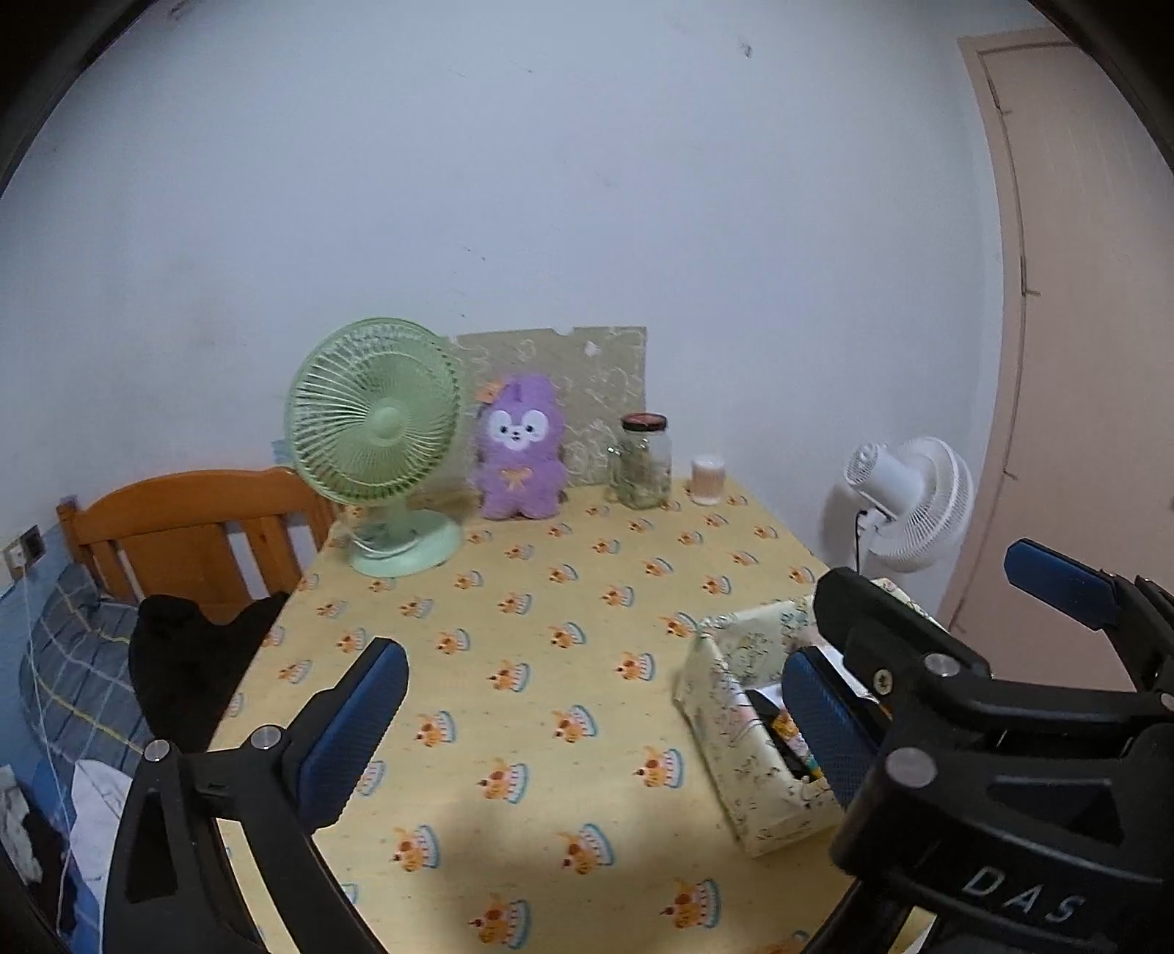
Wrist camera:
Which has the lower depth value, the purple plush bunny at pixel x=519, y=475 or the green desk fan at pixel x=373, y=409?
the green desk fan
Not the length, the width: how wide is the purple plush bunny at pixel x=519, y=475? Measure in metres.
0.124 metres
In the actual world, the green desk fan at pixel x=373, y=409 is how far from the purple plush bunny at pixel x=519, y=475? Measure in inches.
10.8 inches
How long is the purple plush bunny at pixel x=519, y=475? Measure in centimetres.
21.7 centimetres
